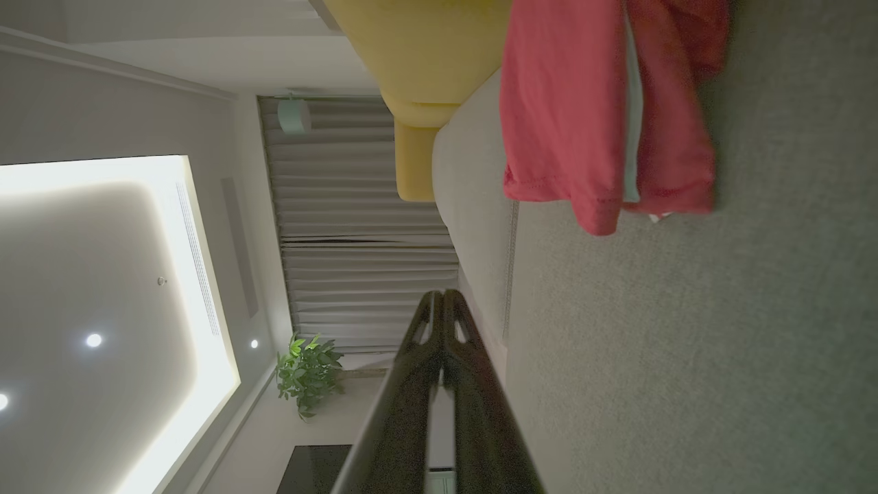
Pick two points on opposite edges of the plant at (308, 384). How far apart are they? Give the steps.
True span ≈ 70.8 cm
Edges: (307, 345), (310, 417)
Span in the image = √((310 - 307)² + (417 - 345)²) = 72 px
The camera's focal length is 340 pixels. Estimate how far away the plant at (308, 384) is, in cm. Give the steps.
Distance from the camera = focal length × true span / span in the image = 340 × 70.8 / 72 = 334.3 cm
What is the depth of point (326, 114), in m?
3.342
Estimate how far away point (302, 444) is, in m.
2.971
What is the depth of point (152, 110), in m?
2.300
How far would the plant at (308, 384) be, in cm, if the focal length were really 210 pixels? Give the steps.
Distance from the camera = focal length × true span / span in the image = 210 × 70.8 / 72 = 206.5 cm
